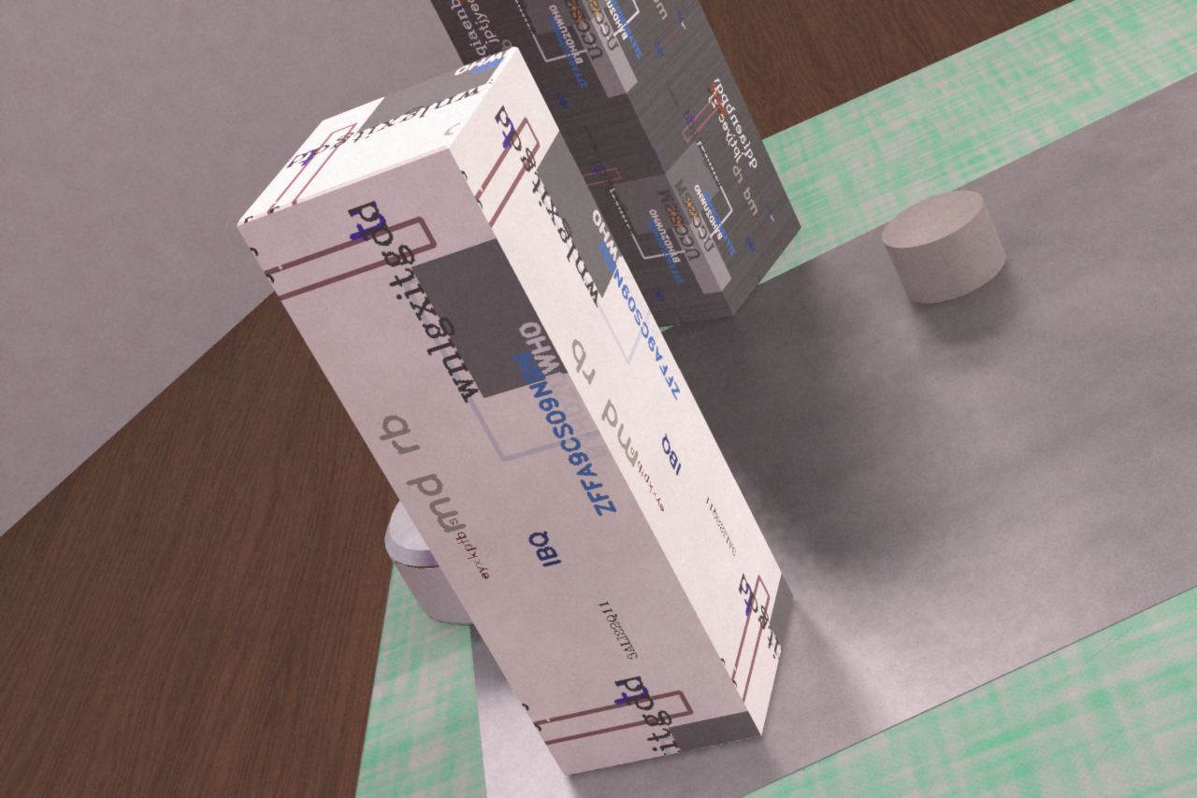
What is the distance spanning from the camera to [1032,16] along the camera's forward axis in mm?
3156

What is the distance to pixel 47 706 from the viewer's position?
260.2 centimetres

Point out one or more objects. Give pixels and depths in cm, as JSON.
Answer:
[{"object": "box", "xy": [528, 414], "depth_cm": 50.8}]

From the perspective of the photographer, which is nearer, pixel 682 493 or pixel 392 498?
pixel 682 493

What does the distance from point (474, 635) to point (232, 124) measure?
3.149 metres

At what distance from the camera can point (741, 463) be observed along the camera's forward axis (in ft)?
2.278

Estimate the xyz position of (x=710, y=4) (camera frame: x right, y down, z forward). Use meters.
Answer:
(0.240, -0.848, 4.083)

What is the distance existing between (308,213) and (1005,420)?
0.264 m

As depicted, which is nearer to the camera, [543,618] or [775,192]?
[543,618]

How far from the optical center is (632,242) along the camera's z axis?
2.647 feet

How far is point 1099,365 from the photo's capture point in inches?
25.25

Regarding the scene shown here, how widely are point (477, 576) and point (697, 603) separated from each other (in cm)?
6.3

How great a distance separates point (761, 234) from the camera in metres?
0.827

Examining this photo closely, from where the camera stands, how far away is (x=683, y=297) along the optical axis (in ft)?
2.664

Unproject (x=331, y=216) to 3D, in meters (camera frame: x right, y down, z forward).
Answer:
(-0.069, -0.047, 0.489)

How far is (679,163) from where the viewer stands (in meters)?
0.784

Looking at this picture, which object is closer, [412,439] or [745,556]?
[412,439]

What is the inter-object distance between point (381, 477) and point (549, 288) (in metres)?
2.277
